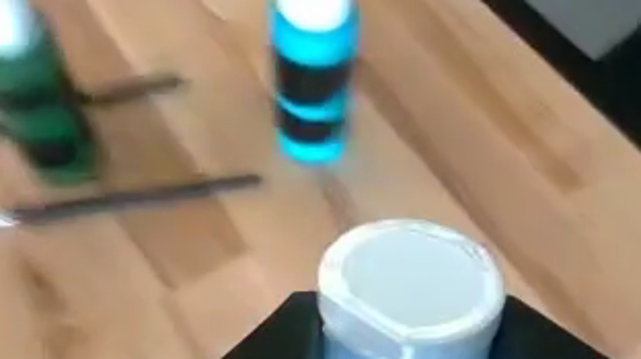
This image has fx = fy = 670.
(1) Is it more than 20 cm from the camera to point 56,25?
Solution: yes
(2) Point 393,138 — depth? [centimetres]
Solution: 31.3 cm
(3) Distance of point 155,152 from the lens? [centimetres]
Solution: 30.7 cm
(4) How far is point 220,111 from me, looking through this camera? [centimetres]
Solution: 32.1 cm
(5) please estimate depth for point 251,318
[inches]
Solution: 10.3 in
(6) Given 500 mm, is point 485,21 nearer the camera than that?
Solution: yes
